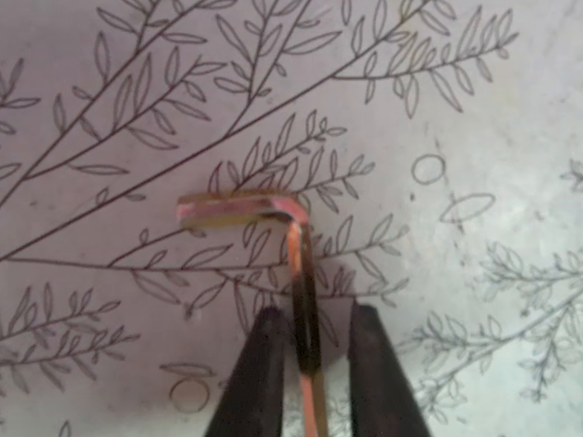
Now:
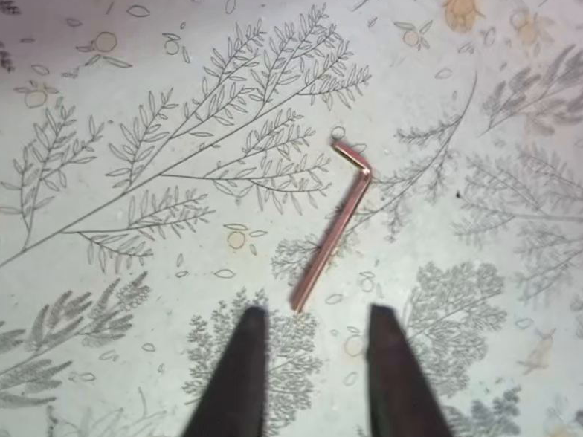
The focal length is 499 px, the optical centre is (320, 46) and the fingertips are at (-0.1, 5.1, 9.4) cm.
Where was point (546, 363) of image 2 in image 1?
out of view
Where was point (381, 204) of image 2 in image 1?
[521, 323]
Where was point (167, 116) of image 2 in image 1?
[15, 126]
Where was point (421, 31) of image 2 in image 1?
out of view
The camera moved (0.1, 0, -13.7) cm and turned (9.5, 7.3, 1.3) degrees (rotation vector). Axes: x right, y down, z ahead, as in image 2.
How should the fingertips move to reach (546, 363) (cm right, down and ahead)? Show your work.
Same point in image 1: out of view, so can't triangulate
Depth ≈ 25.2 cm
Right of the camera ≈ 11.5 cm
Down from the camera ≈ 14.9 cm
Offset = (right, down, depth) − fingertips = (11.5, 14.9, 25.2) − (-0.1, 5.1, 9.4) = (11.6, 9.8, 15.8) cm
Between the fingers? no
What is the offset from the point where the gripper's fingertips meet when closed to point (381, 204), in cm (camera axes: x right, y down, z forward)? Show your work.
Same point in image 1: (521, 323)
Lens distortion: small
Corrected for the turn = (521, 323) rotated by (-9.5, -7.3, -1.3) degrees = (476, 422)
Shift in y = 422 − 204 = 218 px
Pixels from centre = 422 − 46 = 376 px
Depth = (focal length × move down − pixels from centre × move ahead) ÷ shift = (499 × 0 − 376 × (-13.7)) ÷ 218 = (0 − (-5151.2)) ÷ 218 = 5151.2 ÷ 218 = 23.6 cm
Right of the camera ≈ 2.9 cm
Down from the camera ≈ 6.9 cm
Offset = (right, down, depth) − fingertips = (2.9, 6.9, 23.6) − (-0.1, 5.1, 9.4) = (3.0, 1.8, 14.2) cm
Between the fingers? no
